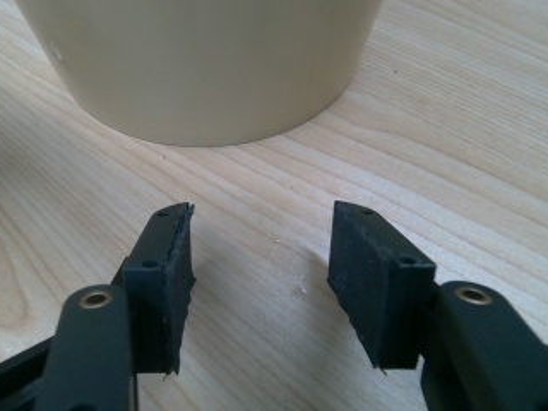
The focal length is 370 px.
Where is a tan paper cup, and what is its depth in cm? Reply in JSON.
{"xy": [192, 72], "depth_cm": 10.8}
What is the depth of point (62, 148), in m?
0.137
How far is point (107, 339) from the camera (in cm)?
5.5
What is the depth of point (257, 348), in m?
0.100
